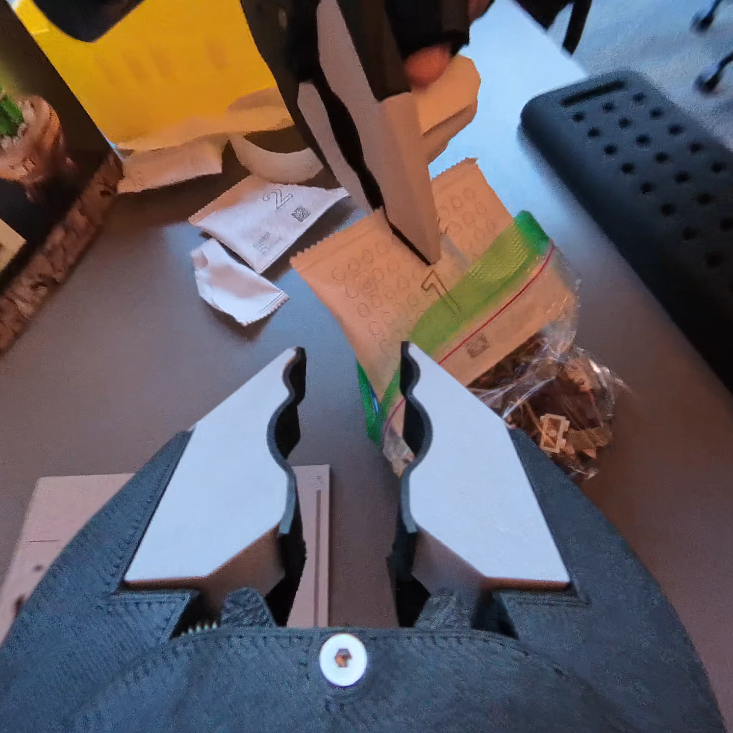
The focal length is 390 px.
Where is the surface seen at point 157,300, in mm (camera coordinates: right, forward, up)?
(-156, 290, 48)

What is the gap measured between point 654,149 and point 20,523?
0.470 metres

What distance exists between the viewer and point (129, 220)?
33.3 centimetres

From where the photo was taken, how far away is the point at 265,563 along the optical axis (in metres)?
0.068

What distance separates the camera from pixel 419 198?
16.5 cm

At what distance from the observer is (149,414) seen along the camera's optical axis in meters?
0.245

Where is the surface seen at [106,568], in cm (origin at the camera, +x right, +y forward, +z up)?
(-4.3, 6.2, -3.3)

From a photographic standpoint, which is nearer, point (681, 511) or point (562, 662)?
point (562, 662)

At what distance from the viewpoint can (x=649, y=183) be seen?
0.898ft

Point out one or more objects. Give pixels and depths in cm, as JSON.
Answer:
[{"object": "bag", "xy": [547, 393], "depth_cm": 18.2}, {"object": "yellow box", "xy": [170, 57], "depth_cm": 31.9}, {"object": "grey table", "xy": [139, 372], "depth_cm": 26.1}, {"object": "packet", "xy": [373, 281], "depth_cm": 17.0}, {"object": "white booklet", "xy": [53, 515], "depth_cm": 21.8}]

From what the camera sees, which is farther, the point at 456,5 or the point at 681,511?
the point at 681,511

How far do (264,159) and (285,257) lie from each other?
8.8 cm

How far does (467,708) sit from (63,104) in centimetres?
41.4

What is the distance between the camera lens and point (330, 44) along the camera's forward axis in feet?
0.503

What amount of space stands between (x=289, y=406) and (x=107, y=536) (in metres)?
0.047

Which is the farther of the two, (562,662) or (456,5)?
(456,5)

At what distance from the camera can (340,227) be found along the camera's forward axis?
30.9 cm

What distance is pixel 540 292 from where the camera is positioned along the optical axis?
18.2cm
